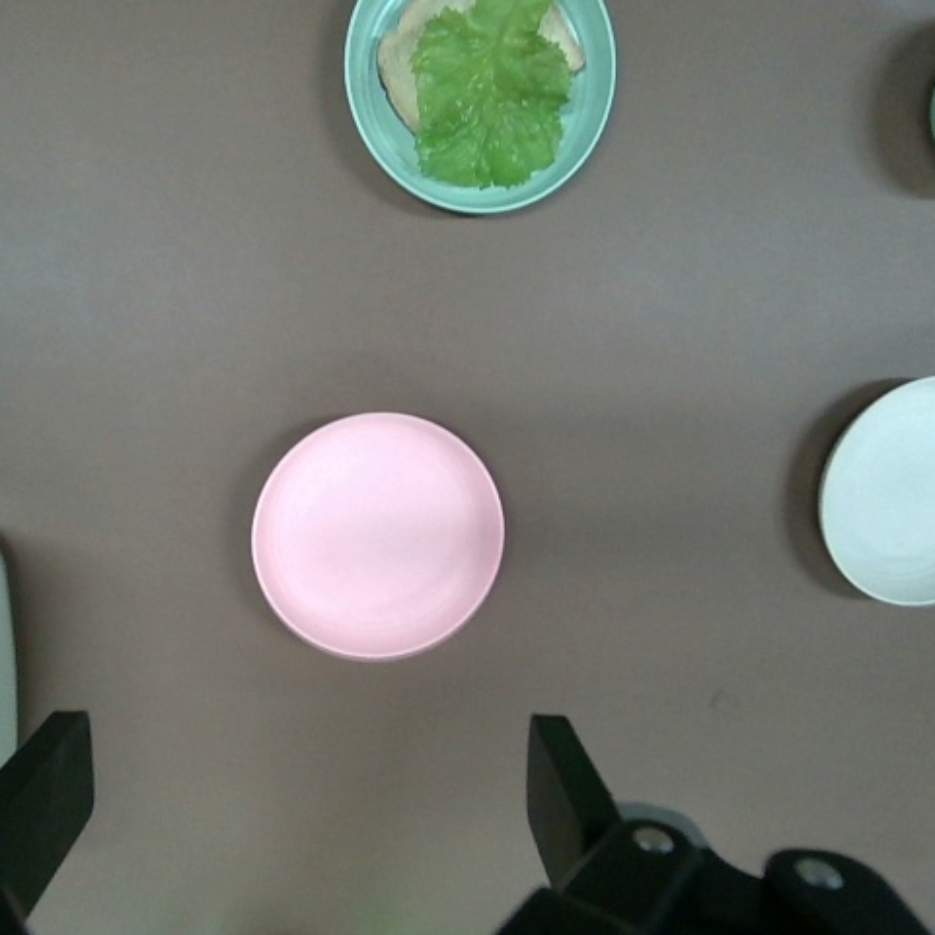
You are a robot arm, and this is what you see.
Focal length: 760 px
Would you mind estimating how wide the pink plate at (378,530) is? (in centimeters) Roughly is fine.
Around 20 cm, I'd say.
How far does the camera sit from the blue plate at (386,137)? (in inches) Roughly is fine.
The blue plate at (386,137) sits about 22 in away.
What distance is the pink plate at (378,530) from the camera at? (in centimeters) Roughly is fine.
Its depth is about 61 cm.
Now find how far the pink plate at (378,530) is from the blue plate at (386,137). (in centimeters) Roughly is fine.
Roughly 30 cm in a straight line.
